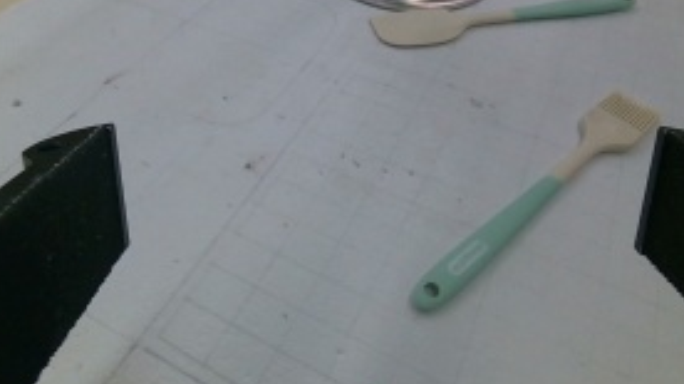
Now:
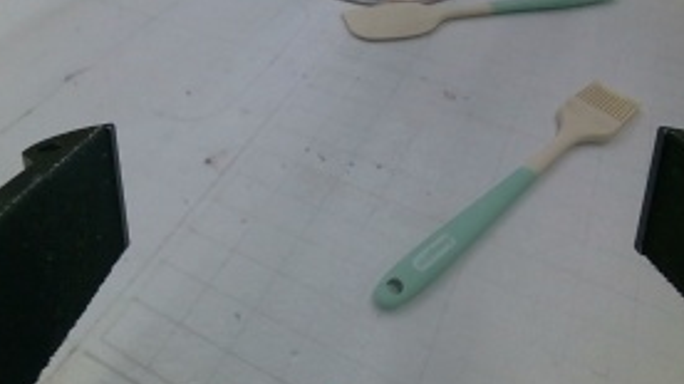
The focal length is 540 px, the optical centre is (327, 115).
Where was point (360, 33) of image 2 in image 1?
[388, 39]
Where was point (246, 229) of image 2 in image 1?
[288, 233]
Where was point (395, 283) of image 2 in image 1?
[431, 287]
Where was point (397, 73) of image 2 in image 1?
[425, 79]
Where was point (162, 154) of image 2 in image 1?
[203, 159]
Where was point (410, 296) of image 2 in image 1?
[445, 299]
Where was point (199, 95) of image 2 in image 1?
[235, 100]
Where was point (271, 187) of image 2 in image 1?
[309, 192]
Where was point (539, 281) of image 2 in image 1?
[565, 286]
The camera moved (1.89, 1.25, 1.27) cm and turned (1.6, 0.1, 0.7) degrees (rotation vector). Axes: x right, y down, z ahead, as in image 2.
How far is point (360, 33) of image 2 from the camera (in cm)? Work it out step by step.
Same point in image 1: (388, 39)
Lens distortion: small
With the camera's turn undone = (388, 39) rotated by (-1.6, -0.1, -0.7) degrees = (386, 54)
Disparity in x = 386 − 360 = 26 px
Pixels from centre = 386 − 327 = 59 px
Depth = (focal length × move right − pixels from centre × move ahead) ÷ disparity = (540 × 1.89 − 59 × 1.27) ÷ 26 = (1020.6 − 74.93) ÷ 26 = 945.67 ÷ 26 = 36.4 cm
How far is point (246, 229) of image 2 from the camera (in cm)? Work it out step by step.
Same point in image 1: (288, 233)
Lens distortion: small
With the camera's turn undone = (288, 233) rotated by (-1.6, -0.1, -0.7) degrees = (288, 249)
Disparity in x = 288 − 246 = 42 px
Pixels from centre = 288 − 327 = -39 px
Depth = (focal length × move right − pixels from centre × move ahead) ÷ disparity = (540 × 1.89 − (-39) × 1.27) ÷ 42 = (1020.6 − (-49.53)) ÷ 42 = 1070.13 ÷ 42 = 25.5 cm
